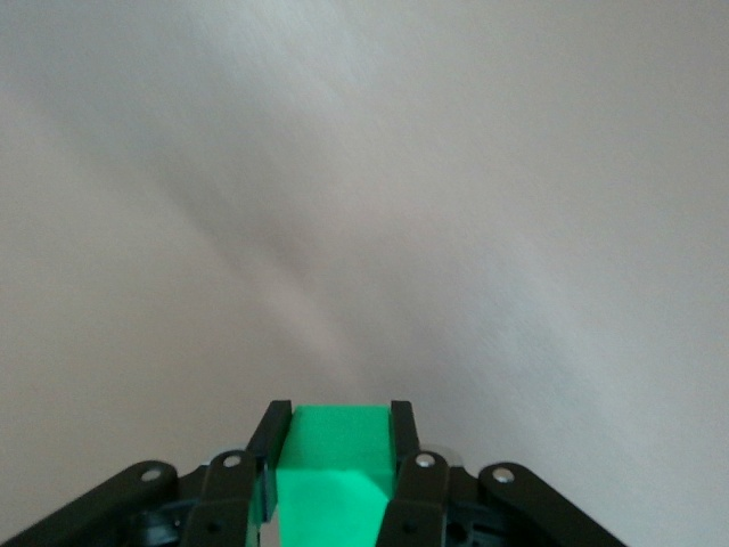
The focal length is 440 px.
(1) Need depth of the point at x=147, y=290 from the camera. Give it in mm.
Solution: ~266 mm
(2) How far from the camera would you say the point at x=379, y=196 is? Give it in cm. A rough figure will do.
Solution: ~25 cm
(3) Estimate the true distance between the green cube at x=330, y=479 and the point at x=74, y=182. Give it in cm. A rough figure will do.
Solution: ~24 cm
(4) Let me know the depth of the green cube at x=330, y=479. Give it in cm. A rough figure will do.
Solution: ~12 cm
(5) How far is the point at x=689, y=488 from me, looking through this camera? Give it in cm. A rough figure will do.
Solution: ~29 cm
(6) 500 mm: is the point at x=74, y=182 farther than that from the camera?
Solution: Nope
